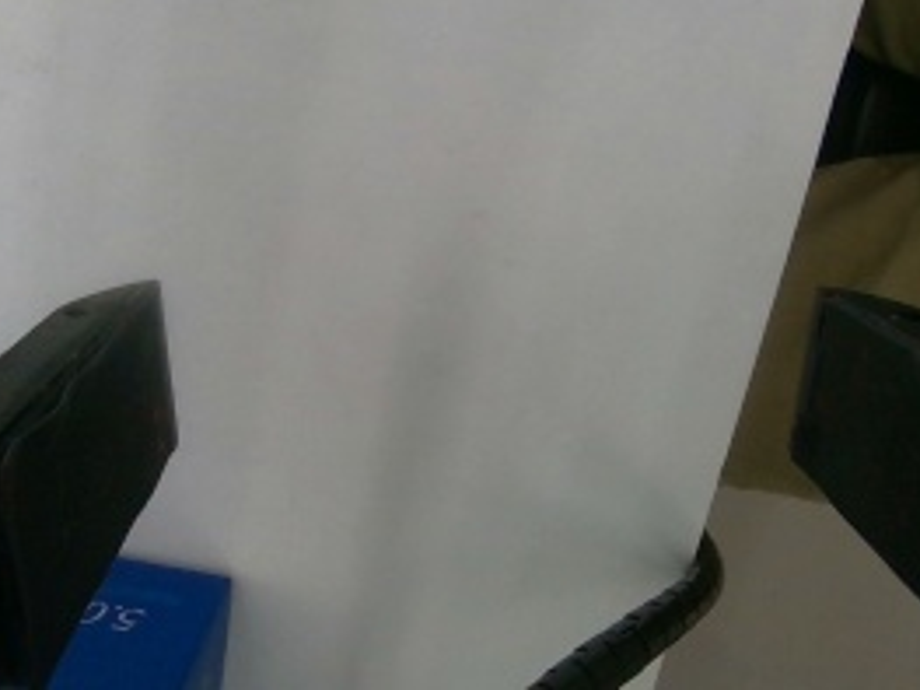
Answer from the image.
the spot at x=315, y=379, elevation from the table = 0 centimeters.
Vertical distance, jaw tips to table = 11 centimeters.
